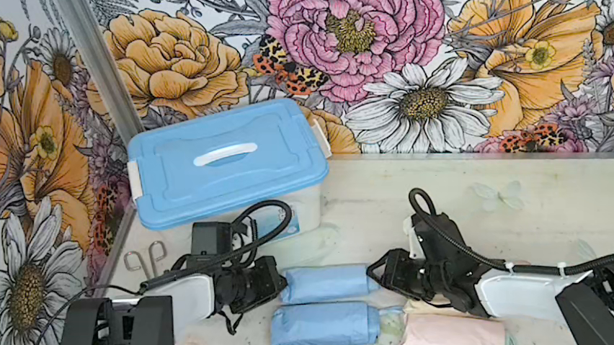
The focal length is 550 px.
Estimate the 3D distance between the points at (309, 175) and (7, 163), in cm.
45.7
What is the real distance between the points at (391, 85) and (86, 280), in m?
0.706
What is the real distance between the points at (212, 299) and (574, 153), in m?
0.917
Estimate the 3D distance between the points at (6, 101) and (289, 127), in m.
0.447
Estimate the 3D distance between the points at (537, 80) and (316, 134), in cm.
47.1
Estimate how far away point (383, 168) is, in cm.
123.3
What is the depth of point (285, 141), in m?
1.021
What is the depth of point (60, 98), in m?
0.960
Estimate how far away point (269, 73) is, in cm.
111.6
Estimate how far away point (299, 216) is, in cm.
105.0
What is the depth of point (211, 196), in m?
0.937
